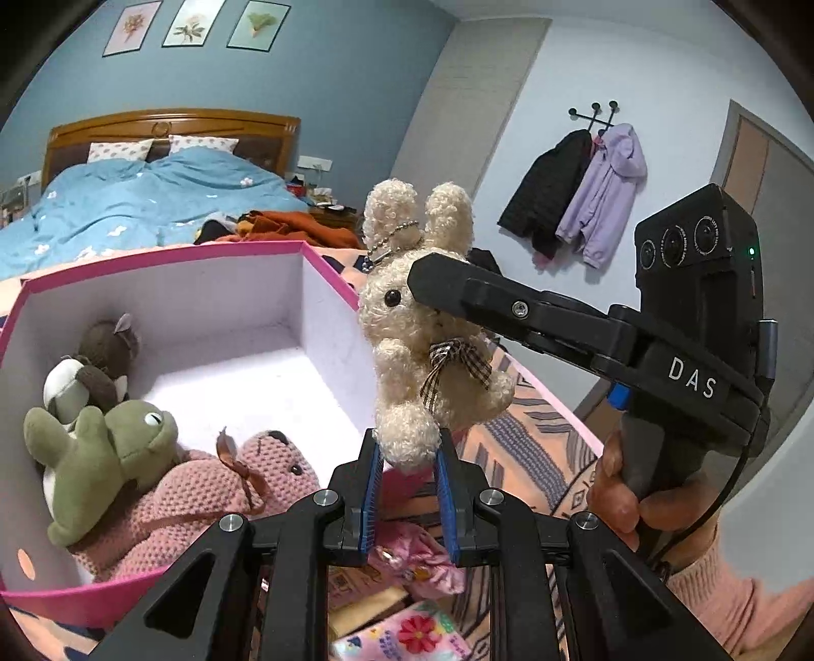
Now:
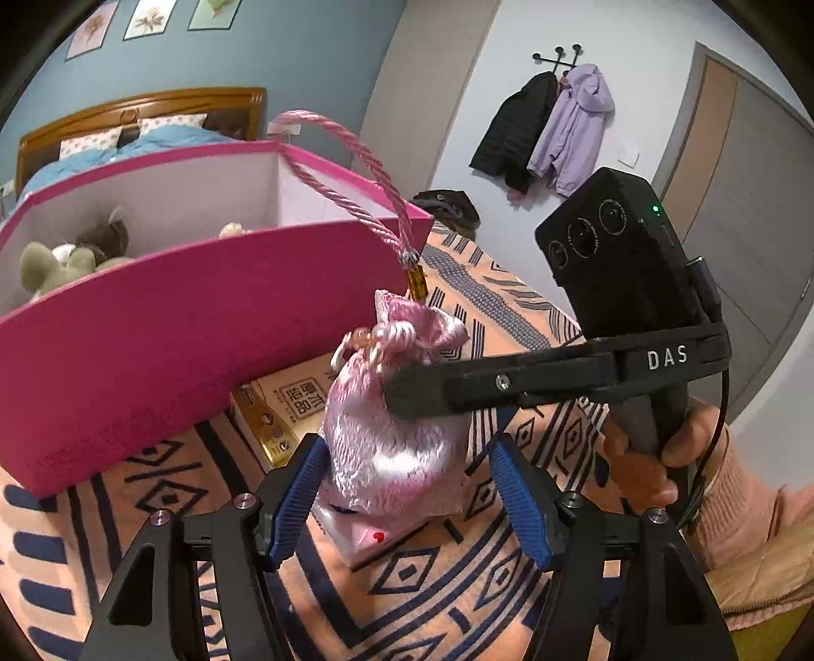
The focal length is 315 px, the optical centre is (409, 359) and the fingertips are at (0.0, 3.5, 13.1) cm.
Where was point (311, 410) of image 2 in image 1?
[344, 602]
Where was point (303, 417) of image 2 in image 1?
[338, 609]
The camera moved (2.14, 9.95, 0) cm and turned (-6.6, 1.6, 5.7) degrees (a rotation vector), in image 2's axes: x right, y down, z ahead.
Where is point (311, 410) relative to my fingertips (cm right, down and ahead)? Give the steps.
Same point in image 1: (344, 602)
Lens distortion: too large to triangulate
Depth by eye ≈ 15.2 cm
Right of the camera ≈ -4.9 cm
Down from the camera ≈ 2.6 cm
From the fingertips = (right, down, depth) - fingertips = (-4.9, 2.6, 15.2) - (0.0, 3.5, 13.1) = (-4.9, -0.9, 2.1) cm
Between the fingers? no
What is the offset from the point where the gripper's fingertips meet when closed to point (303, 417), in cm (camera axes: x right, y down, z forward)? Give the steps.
Same point in image 1: (338, 609)
Lens distortion: too large to triangulate
Depth by eye ≈ 14.7 cm
Right of the camera ≈ -5.2 cm
Down from the camera ≈ 2.8 cm
From the fingertips = (right, down, depth) - fingertips = (-5.2, 2.8, 14.7) - (0.0, 3.5, 13.1) = (-5.2, -0.7, 1.6) cm
Between the fingers? no
